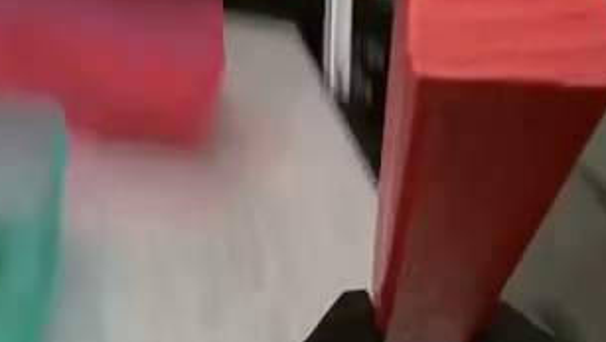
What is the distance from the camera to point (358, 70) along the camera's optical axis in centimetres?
60.8

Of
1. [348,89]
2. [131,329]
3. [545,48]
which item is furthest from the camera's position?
[348,89]

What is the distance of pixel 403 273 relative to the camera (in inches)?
2.67

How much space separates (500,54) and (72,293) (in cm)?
31.1

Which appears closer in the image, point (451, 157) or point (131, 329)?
point (451, 157)

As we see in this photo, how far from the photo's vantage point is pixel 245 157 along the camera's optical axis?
0.453 metres

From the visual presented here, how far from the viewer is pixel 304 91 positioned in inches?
21.83

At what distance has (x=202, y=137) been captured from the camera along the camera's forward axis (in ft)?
1.485

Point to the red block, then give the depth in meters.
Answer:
(494, 107), 0.045 meters

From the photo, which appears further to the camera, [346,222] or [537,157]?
[346,222]

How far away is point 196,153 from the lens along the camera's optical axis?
1.445ft

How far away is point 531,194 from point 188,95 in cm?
37.5

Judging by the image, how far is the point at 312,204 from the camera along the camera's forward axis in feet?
1.406

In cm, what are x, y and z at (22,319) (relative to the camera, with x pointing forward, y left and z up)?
(24.5, 10.6, -5.6)

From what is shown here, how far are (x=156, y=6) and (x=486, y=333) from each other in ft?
1.470

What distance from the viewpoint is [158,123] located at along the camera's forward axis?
422 mm

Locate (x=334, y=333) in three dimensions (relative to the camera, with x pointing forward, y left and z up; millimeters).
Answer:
(86, -4, -22)

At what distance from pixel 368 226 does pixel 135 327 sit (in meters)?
0.174
